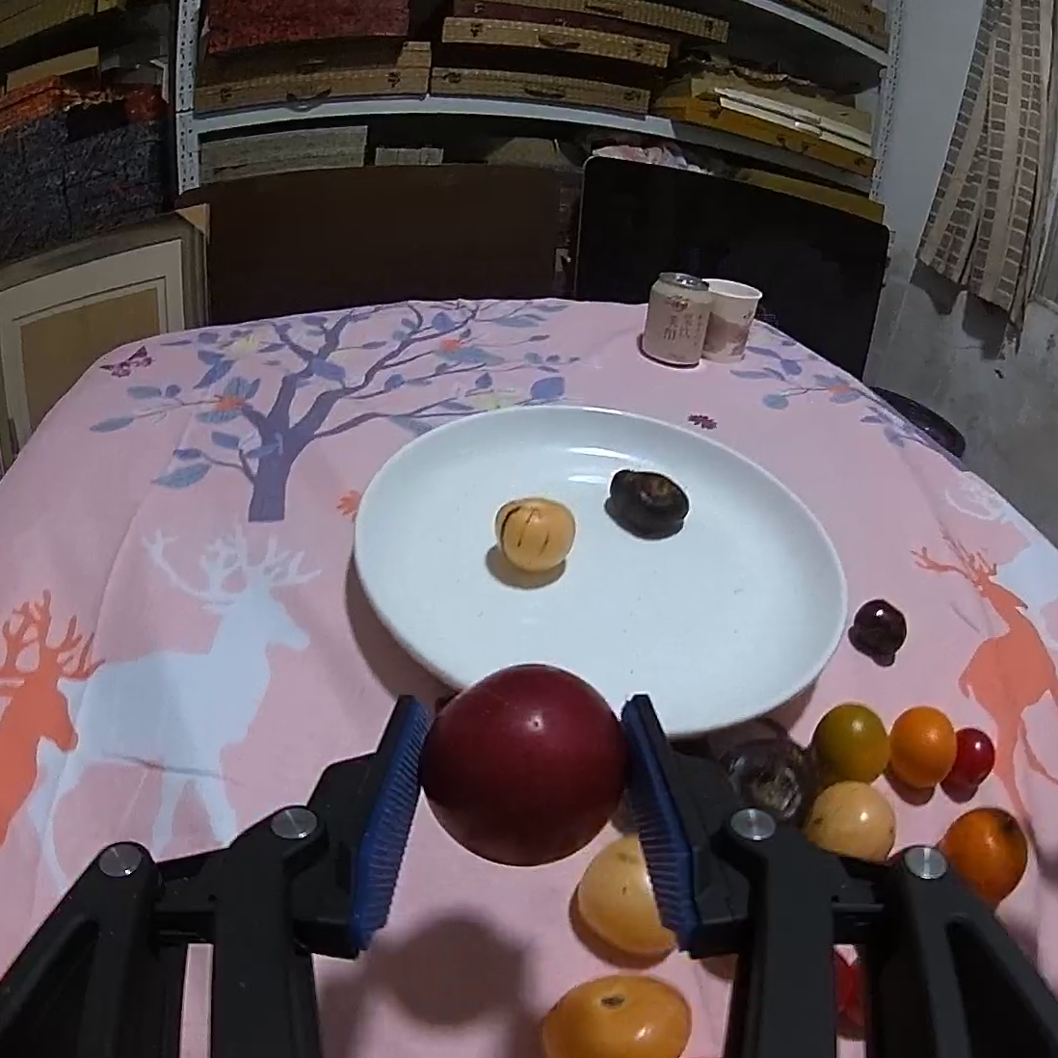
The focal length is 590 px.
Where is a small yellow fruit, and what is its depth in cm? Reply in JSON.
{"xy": [532, 529], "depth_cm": 28.5}
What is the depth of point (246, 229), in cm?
107.3
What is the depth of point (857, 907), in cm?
6.1
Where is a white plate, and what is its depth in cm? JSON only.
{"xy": [720, 621], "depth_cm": 29.2}
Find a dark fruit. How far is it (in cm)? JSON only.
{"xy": [527, 755], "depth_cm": 9.8}
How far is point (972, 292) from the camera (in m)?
1.098
